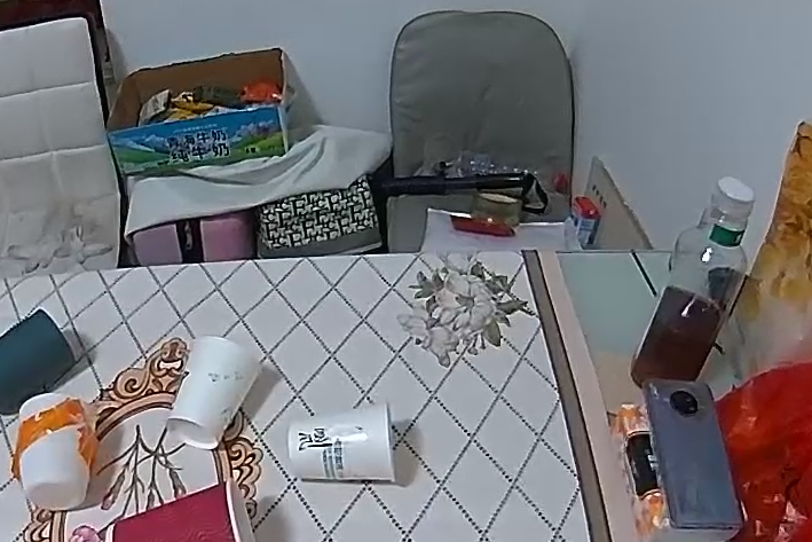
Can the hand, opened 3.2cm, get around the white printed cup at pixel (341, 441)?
No
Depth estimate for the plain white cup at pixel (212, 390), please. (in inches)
About 25.7in
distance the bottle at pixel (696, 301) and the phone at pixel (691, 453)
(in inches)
About 6.1in
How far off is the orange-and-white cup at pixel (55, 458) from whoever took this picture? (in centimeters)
About 60.1cm
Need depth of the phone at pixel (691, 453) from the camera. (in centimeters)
About 55.9cm
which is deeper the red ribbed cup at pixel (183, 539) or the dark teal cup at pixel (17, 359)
The dark teal cup
